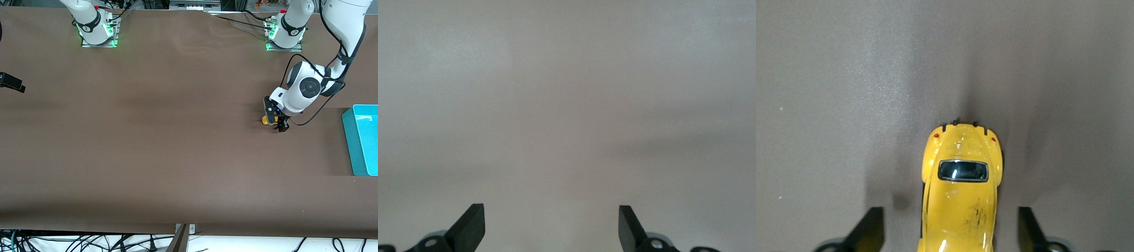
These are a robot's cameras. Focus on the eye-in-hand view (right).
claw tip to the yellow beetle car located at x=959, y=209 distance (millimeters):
32
